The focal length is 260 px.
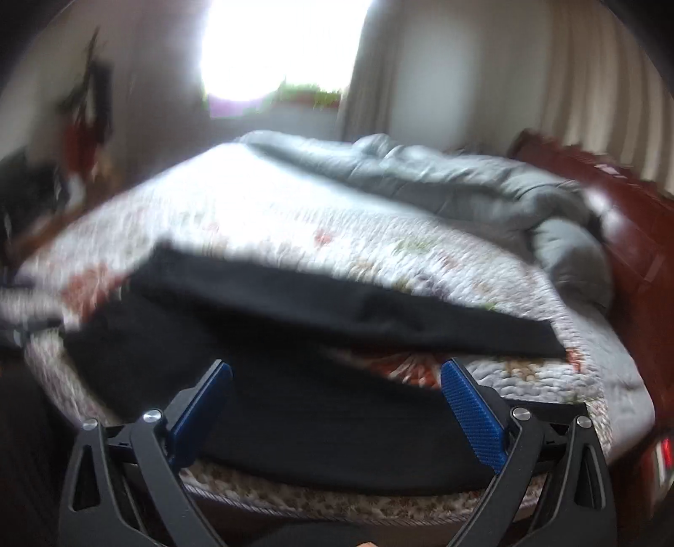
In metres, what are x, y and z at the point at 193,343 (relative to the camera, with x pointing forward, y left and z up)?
(0.297, 0.188, -0.075)

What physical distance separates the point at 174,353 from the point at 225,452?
149 mm

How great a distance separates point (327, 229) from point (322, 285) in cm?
26.9

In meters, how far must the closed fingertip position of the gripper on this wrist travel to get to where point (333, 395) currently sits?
0.178

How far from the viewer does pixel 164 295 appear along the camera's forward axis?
13.88 inches

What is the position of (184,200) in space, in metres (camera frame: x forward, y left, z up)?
(0.744, 0.526, 0.297)

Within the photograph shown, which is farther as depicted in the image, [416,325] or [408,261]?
[408,261]

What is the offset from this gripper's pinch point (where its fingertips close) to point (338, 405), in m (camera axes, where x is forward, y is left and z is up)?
(0.144, -0.001, -0.099)

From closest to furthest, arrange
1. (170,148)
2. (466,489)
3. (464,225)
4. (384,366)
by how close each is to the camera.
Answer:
1. (466,489)
2. (384,366)
3. (464,225)
4. (170,148)

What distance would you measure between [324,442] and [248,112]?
8.025ft

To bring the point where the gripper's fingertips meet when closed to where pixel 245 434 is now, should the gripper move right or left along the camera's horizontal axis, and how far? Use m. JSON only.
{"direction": "left", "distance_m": 0.096}

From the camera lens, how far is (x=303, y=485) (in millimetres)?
195

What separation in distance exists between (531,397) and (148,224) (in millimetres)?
938

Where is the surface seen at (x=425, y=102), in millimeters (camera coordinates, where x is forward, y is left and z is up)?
(1605, -716, 1491)

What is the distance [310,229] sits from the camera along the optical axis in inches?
25.77

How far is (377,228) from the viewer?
0.713m

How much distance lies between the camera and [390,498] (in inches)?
7.53

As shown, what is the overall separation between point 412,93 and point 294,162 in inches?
48.93

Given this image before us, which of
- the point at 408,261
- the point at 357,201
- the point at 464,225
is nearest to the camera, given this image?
the point at 408,261

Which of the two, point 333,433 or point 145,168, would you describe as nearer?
point 333,433

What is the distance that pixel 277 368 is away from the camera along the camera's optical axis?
0.981 ft

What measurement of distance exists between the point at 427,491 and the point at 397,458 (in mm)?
54

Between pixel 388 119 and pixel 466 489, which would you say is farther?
pixel 388 119

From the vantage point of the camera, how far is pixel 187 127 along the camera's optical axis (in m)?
1.845

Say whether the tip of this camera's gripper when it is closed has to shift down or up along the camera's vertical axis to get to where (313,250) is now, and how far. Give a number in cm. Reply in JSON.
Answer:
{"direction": "up", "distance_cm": 11.6}

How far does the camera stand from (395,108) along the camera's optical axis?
164.7 centimetres

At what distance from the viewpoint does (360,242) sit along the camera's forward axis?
2.043ft
